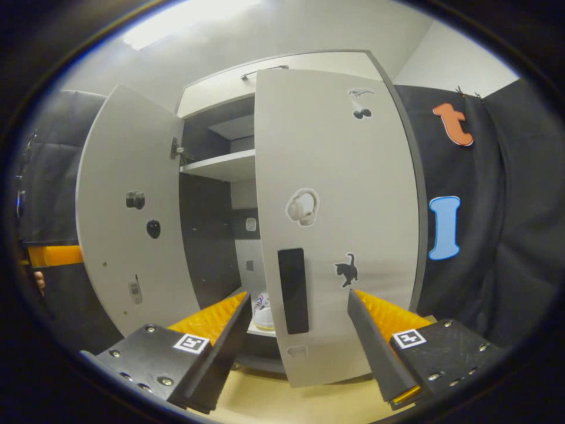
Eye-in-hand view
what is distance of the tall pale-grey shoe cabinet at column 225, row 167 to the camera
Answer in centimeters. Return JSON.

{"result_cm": 44.9}

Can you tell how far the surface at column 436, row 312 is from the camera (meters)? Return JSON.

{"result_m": 0.587}

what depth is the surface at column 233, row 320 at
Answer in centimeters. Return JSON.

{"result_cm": 9.9}

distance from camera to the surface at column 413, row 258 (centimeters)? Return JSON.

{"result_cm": 24.5}

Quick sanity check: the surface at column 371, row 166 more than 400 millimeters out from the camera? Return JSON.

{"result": false}

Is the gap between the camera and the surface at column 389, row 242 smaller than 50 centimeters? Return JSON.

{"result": true}

